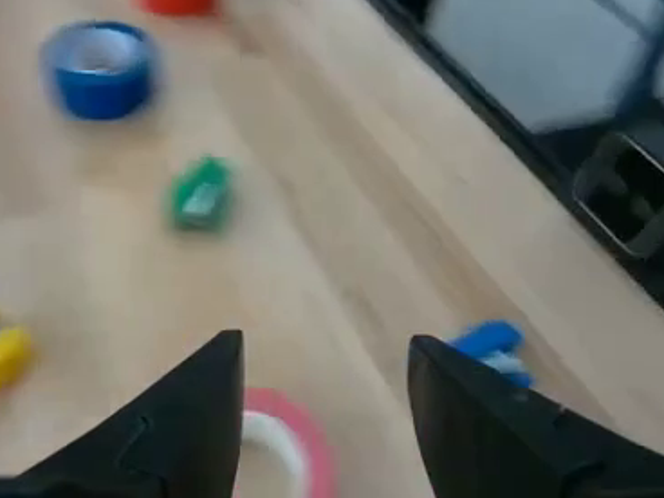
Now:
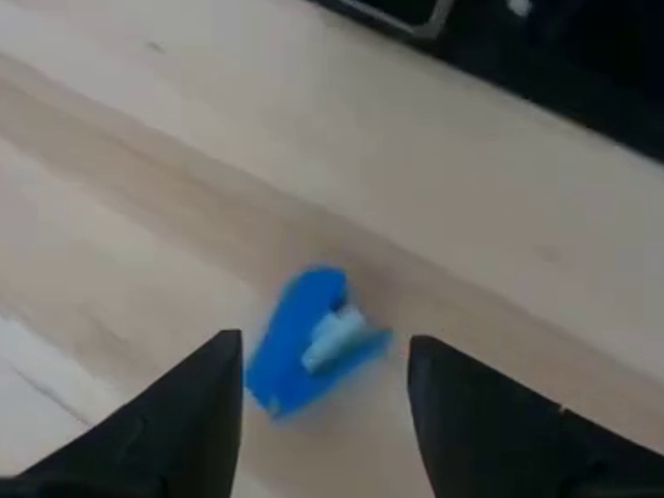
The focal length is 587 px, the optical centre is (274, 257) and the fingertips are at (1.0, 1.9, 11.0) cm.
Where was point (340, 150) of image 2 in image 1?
[542, 282]
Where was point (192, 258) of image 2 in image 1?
[425, 283]
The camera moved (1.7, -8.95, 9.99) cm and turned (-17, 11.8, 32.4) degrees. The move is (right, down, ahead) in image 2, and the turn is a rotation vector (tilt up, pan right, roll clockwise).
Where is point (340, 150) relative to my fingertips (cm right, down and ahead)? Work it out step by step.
Match in image 1: (542, 282)
Lens distortion: small
With the camera's turn undone = (542, 282) rotated by (17, -11.8, -32.4) degrees = (348, 1)
Parallax in y = 1 − 150 = -149 px
Pixels from centre = 1 − 257 = -256 px
Depth = (focal length × move down − pixels from centre × move ahead) ÷ parallax = (587 × (-8.95) − (-256) × 9.99) ÷ (-149) = (-5253.65 − (-2557.44)) ÷ (-149) = -2696.21 ÷ (-149) = 18.1 cm
Right of the camera = (x − centre x) × depth ÷ focal length = (340 − 274) × 18.1 ÷ 587 = 2.0 cm
Down from the camera = (y − centre y) × depth ÷ focal length = (150 − 257) × 18.1 ÷ 587 = -3.3 cm
From the fingertips = (right, down, depth) − fingertips = (2.0, -3.3, 18.1) − (1.0, 1.9, 11.0) = (1.0, -5.2, 7.1) cm
Between the fingers? no
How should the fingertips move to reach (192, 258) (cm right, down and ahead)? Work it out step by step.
Match in image 1: (425, 283)
Lens distortion: small
With the camera's turn undone = (425, 283) rotated by (17, -11.8, -32.4) degrees = (252, 62)
Parallax in y = 62 − 258 = -196 px
Pixels from centre = 62 − 257 = -195 px
Depth = (focal length × move down − pixels from centre × move ahead) ÷ parallax = (587 × (-8.95) − (-195) × 9.99) ÷ (-196) = (-5253.65 − (-1948.05)) ÷ (-196) = -3305.6 ÷ (-196) = 16.9 cm
Right of the camera = (x − centre x) × depth ÷ focal length = (192 − 274) × 16.9 ÷ 587 = -2.4 cm
Down from the camera = (y − centre y) × depth ÷ focal length = (258 − 257) × 16.9 ÷ 587 = 0.0 cm
From the fingertips = (right, down, depth) − fingertips = (-2.4, 0.0, 16.9) − (1.0, 1.9, 11.0) = (-3.4, -1.9, 5.9) cm
Between the fingers? no
